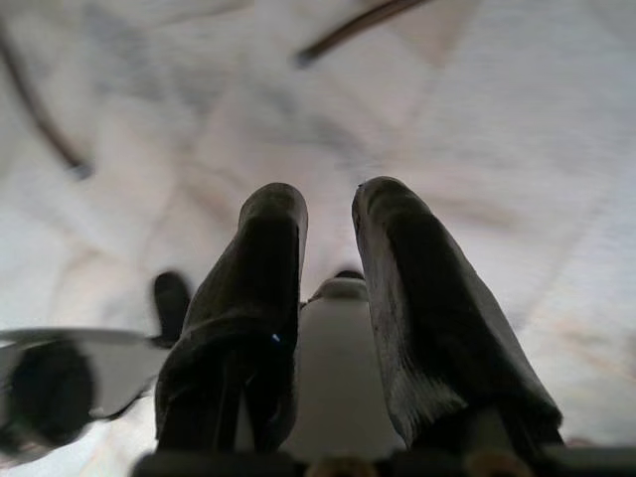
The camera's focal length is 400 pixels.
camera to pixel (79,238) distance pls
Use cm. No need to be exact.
67 cm
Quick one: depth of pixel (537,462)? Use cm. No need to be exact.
6 cm
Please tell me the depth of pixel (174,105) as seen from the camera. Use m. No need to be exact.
0.68 m
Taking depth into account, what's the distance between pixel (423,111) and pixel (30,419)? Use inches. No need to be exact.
24 in
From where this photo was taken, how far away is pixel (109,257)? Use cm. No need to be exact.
66 cm
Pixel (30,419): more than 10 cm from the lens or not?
yep
